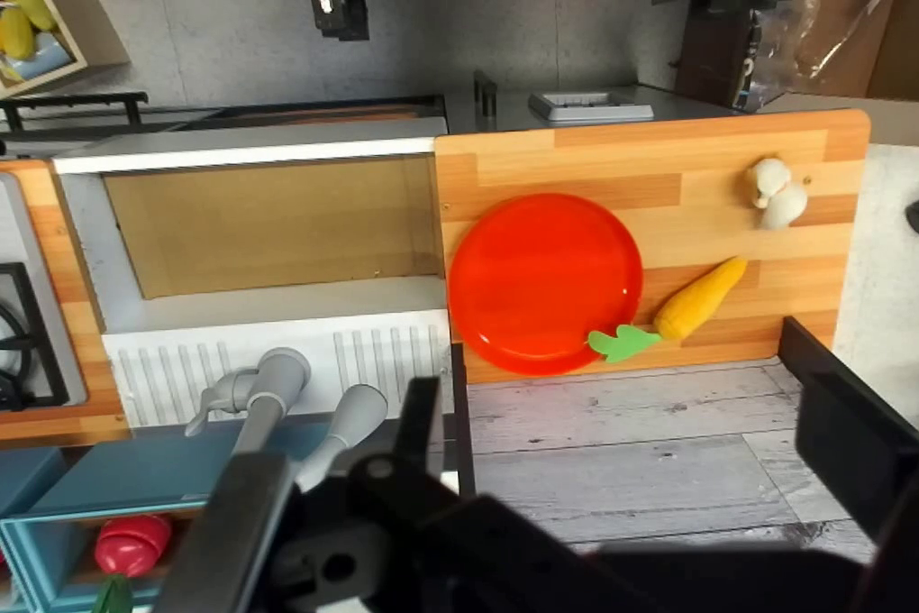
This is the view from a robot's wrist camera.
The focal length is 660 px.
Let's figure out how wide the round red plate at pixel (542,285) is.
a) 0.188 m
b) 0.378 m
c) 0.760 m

a) 0.188 m

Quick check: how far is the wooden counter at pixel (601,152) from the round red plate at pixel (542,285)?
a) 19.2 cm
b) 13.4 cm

b) 13.4 cm

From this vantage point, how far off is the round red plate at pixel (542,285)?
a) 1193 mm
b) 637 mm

b) 637 mm

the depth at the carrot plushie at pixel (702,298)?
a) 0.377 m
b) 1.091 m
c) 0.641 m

c) 0.641 m

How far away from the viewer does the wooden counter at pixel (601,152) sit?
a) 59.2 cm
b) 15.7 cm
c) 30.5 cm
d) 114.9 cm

a) 59.2 cm

